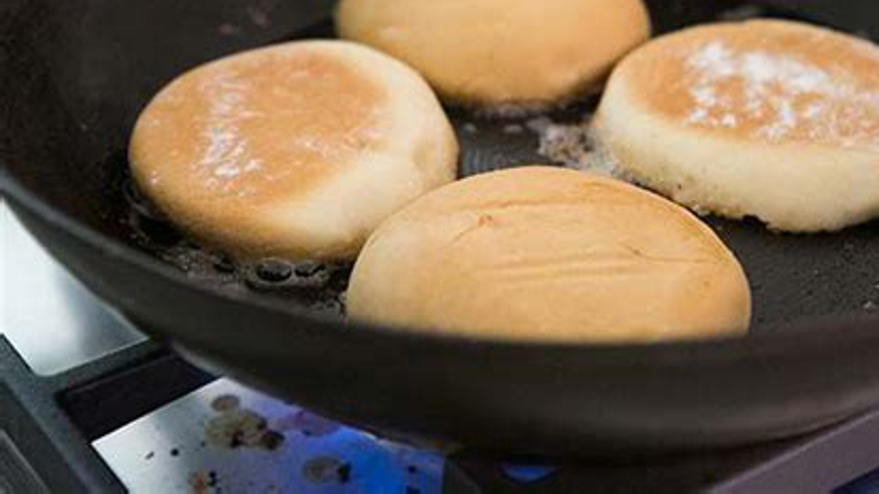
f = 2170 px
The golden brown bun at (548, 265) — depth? around 48.1 centimetres
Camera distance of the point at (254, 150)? around 55.2 centimetres
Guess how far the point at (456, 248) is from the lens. around 48.8 centimetres
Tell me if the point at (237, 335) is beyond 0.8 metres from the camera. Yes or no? no
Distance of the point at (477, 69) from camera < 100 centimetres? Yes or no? yes
